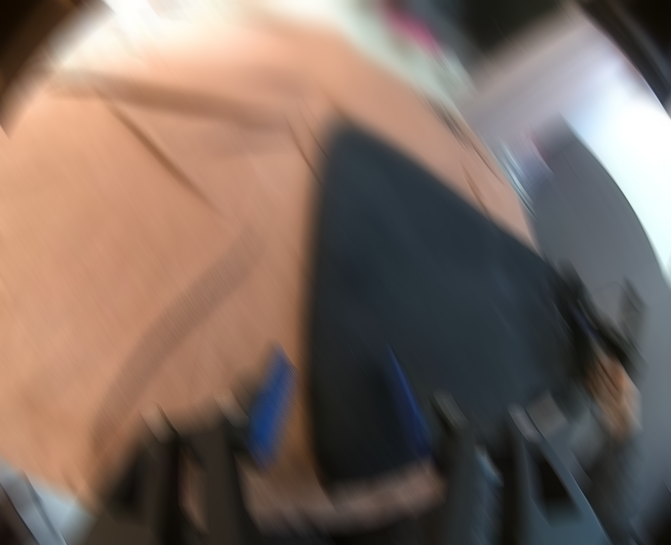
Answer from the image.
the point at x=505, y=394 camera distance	0.177 m
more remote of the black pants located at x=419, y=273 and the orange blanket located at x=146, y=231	The black pants
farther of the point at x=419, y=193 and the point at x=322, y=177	The point at x=419, y=193
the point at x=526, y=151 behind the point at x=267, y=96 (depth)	0.949 m
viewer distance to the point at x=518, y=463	0.045 m
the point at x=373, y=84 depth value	0.382 m
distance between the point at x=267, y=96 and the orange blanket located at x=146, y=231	0.212 m
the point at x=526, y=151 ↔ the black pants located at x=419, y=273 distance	1.785 m
